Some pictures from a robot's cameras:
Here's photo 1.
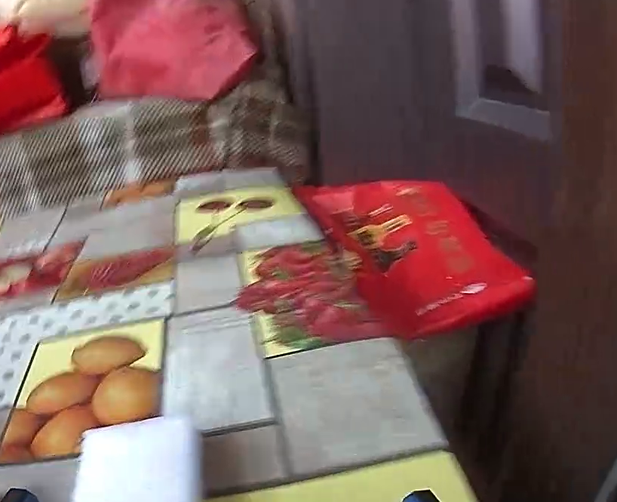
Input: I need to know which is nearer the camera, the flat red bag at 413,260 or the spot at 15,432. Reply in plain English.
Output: Between the flat red bag at 413,260 and the spot at 15,432, the lens is nearest to the spot at 15,432.
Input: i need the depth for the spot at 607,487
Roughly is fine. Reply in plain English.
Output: The spot at 607,487 appears at a camera distance of 23 centimeters.
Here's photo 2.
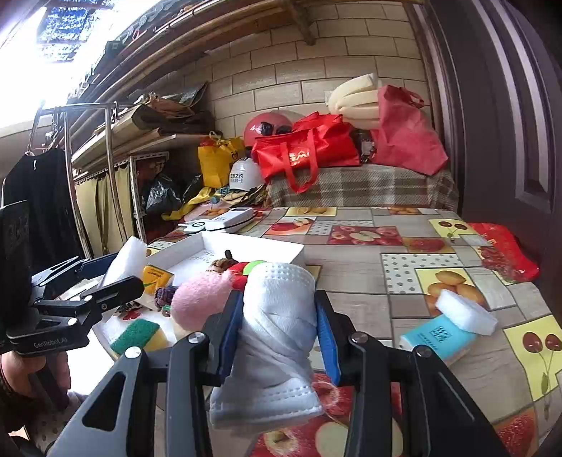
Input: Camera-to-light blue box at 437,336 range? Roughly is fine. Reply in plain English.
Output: Looking through the camera, the light blue box at 437,336 is about 15 centimeters away.
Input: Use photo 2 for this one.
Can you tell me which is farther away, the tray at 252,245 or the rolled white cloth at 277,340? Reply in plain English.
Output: Between the tray at 252,245 and the rolled white cloth at 277,340, the one lying at greater depth is the tray.
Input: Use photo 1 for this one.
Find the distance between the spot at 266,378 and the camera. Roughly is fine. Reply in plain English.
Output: From the lens, the spot at 266,378 is about 24 centimeters away.
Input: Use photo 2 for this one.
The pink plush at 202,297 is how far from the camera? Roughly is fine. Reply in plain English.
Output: The photo places the pink plush at 202,297 at a depth of 19 centimeters.
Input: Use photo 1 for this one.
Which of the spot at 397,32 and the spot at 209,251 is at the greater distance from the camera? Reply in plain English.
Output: Given the spot at 397,32 and the spot at 209,251, the farther one from the lens is the spot at 397,32.
